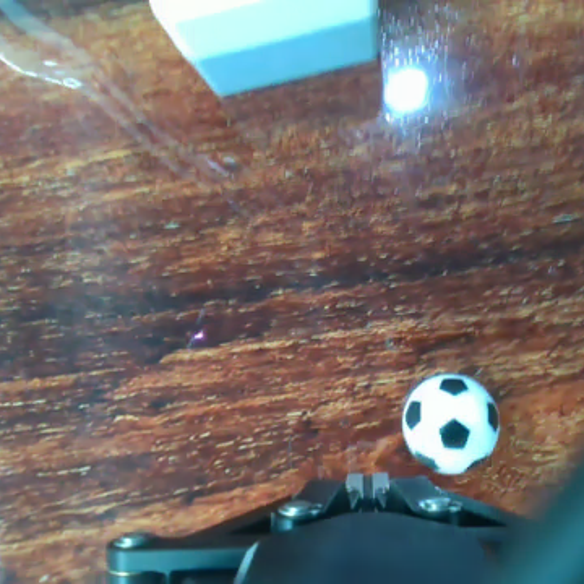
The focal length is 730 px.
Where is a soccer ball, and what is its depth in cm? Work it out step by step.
Location: (450, 416)
Endpoints: (450, 373), (450, 474)
Span in the image = 474 - 373 = 101 px
Physical span ≈ 3.8 cm
Depth = focal length × physical span / span in the image = 730 × 3.8 / 101 = 27.5 cm
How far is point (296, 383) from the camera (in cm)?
29.3
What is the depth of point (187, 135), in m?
0.302
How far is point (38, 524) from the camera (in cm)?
29.1
